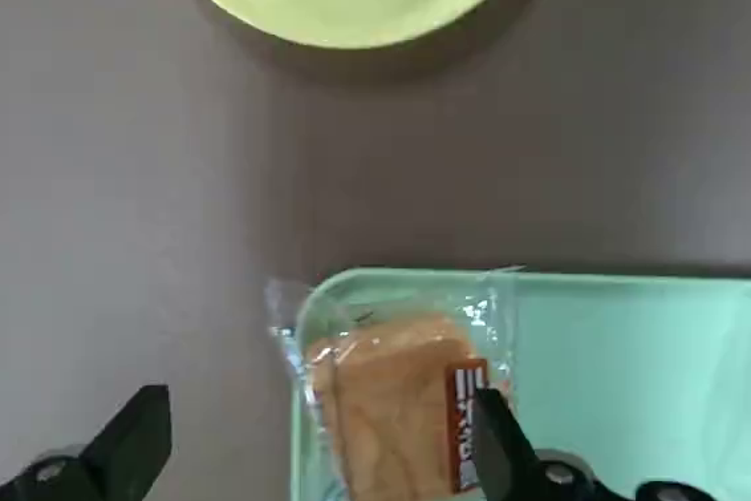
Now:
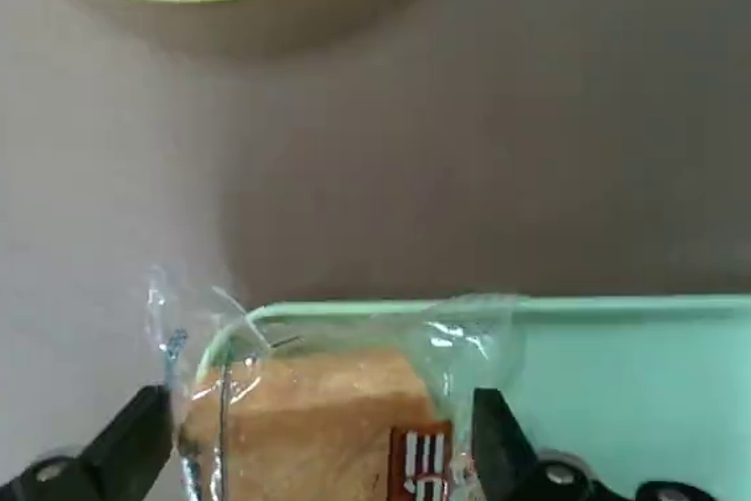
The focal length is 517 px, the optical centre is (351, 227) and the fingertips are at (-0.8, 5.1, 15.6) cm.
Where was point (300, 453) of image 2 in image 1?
[386, 389]
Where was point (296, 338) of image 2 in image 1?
[371, 313]
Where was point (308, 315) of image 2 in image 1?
[378, 283]
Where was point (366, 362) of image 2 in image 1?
[422, 324]
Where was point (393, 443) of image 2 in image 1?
[447, 376]
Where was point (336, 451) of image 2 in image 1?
[408, 385]
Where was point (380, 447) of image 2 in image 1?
[438, 380]
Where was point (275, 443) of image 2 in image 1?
[368, 383]
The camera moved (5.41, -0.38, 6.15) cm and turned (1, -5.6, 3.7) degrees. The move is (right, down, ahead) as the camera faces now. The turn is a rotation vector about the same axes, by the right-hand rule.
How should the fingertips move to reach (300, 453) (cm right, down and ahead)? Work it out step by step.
Match in image 1: (386, 389)
Lens distortion: small
Corrected for the turn = (386, 389) rotated by (-1, 5.6, -3.7) degrees = (449, 397)
Shift in x = 449 - 300 = 149 px
Pixels from centre = 449 - 351 = 98 px
Depth = (focal length · move right - pixels from centre · move ahead) / shift = (517 · 5.41 - 98 · 6.15) / 149 = (2796.97 - 602.7) / 149 = 2194.27 / 149 = 14.7 cm
Right of the camera = (x - centre x) · depth / focal length = (300 - 351) · 14.7 / 517 = -1.5 cm
Down from the camera = (y - centre y) · depth / focal length = (453 - 227) · 14.7 / 517 = 6.4 cm
From the fingertips = (right, down, depth) - fingertips = (-1.5, 6.4, 14.7) - (-0.8, 5.1, 15.6) = (-0.7, 1.3, -0.9) cm
If I closed now, would that point be between the fingertips? maybe
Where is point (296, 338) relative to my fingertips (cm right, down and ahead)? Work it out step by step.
Match in image 1: (371, 313)
Lens distortion: small
Corrected for the turn = (371, 313) rotated by (-1, 5.6, -3.7) degrees = (428, 320)
Shift in x = 428 - 296 = 132 px
Pixels from centre = 428 - 351 = 77 px
Depth = (focal length · move right - pixels from centre · move ahead) / shift = (517 · 5.41 - 77 · 6.15) / 132 = (2796.97 - 473.55) / 132 = 2323.42 / 132 = 17.6 cm
Right of the camera = (x - centre x) · depth / focal length = (296 - 351) · 17.6 / 517 = -1.9 cm
Down from the camera = (y - centre y) · depth / focal length = (338 - 227) · 17.6 / 517 = 3.8 cm
From the fingertips = (right, down, depth) - fingertips = (-1.9, 3.8, 17.6) - (-0.8, 5.1, 15.6) = (-1.1, -1.3, 2.0) cm
If I closed now, would that point be between the fingertips? no
